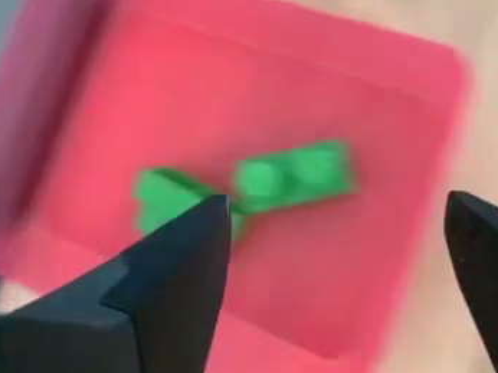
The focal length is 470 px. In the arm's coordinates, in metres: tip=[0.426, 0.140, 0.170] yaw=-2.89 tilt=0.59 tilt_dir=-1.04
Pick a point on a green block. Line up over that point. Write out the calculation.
Green block: at (294, 176)
Where the gripper would land: (367, 229)
Offset right in the picture ≈ -0.038 m
Offset up in the picture ≈ 0.028 m
Picture right, in the arm's axes = (cos(yaw), sin(yaw)) = (cos(-2.89), sin(-2.89)) = (-0.969, -0.249)
Picture up, in the arm's axes = (-sin(yaw), cos(yaw)) = (0.249, -0.969)
Move = offset right × picture right + offset up × picture up = -0.038 × (-0.969, -0.249) + 0.028 × (0.249, -0.969) = (0.044, -0.018) m
Goal = tip + move = (0.426, 0.140) + (0.044, -0.018) = (0.470, 0.122) m
Length of the move = √(0.044² + (-0.018)²) = 0.048 m
Lined up before the move (within 0.02 m)? 0.048 ≥ 0.02, so no
